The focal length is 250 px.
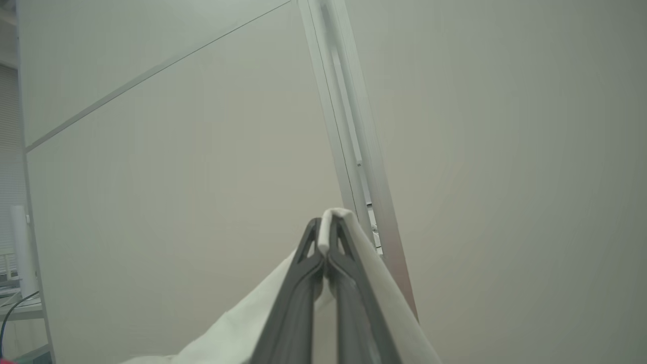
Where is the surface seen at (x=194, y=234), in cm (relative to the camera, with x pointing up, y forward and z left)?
(-11.0, 50.6, 26.1)

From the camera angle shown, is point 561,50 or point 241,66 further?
point 241,66

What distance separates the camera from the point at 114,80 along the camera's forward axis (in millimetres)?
580

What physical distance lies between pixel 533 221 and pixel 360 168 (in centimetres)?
24.8

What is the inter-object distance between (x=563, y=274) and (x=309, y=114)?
43.4cm

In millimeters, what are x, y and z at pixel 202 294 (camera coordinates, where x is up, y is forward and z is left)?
(-227, 492, 240)

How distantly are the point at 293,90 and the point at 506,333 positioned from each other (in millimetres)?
498

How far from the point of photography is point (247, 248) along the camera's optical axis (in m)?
0.468

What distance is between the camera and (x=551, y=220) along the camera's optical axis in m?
0.323

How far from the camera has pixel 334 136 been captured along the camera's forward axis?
1.415 ft

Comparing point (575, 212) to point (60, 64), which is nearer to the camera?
point (575, 212)

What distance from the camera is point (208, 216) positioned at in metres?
0.499

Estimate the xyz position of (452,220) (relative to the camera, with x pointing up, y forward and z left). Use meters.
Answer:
(-0.058, 0.367, -0.190)

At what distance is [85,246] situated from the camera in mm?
604

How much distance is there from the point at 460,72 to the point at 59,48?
0.995 m

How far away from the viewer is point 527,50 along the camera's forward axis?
345mm

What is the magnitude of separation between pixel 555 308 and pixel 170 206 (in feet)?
2.210

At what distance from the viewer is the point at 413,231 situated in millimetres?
385

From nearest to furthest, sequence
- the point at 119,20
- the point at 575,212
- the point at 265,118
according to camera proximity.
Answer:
the point at 575,212
the point at 265,118
the point at 119,20

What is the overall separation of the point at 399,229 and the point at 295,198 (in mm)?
180

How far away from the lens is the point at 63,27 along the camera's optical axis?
63.4 centimetres

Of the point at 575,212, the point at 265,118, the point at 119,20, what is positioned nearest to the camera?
the point at 575,212

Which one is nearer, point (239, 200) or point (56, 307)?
point (239, 200)
